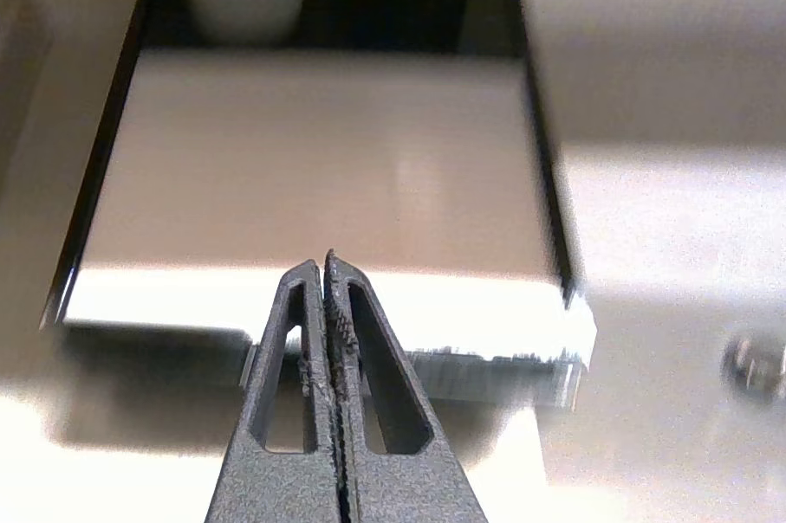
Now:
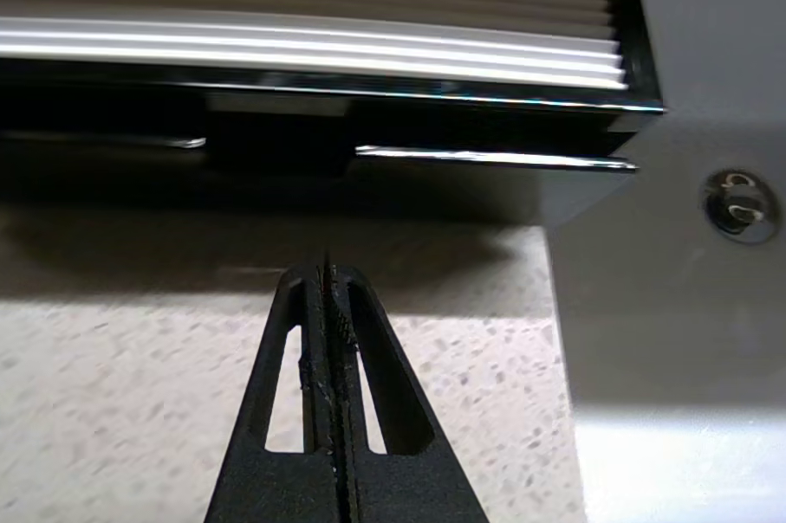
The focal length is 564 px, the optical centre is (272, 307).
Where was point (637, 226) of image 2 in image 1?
[660, 381]
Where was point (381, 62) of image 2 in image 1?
hidden
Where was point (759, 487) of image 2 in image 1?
out of view
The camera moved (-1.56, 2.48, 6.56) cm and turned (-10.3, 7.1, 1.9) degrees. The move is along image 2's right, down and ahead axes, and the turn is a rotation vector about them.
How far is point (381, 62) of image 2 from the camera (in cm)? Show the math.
Same point in image 1: hidden, so can't triangulate
Depth ≈ 15.7 cm
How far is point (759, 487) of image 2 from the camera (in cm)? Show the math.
Same point in image 1: out of view, so can't triangulate
Depth ≈ 33.0 cm
